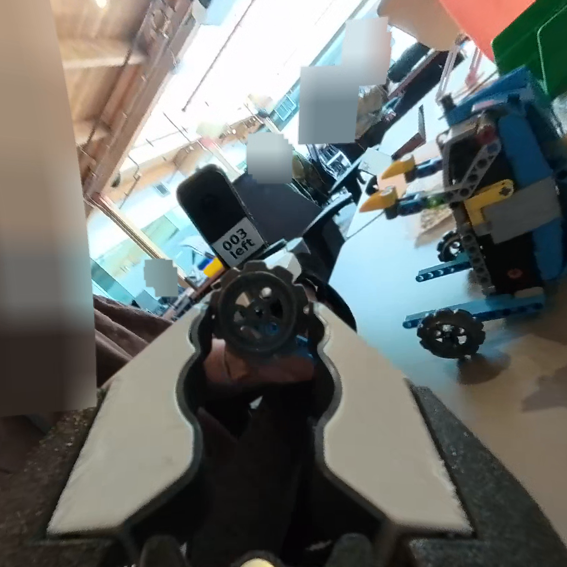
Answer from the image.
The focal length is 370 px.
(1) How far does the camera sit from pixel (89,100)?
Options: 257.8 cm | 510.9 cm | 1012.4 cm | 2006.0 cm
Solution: 510.9 cm
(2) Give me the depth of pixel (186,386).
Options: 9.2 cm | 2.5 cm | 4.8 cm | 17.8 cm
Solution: 9.2 cm
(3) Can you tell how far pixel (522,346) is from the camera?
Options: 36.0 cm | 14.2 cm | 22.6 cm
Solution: 22.6 cm
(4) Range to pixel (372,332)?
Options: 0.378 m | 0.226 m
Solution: 0.378 m
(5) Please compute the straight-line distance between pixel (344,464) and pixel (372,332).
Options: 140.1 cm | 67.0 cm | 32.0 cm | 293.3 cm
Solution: 32.0 cm
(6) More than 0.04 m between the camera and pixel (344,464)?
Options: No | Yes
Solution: Yes
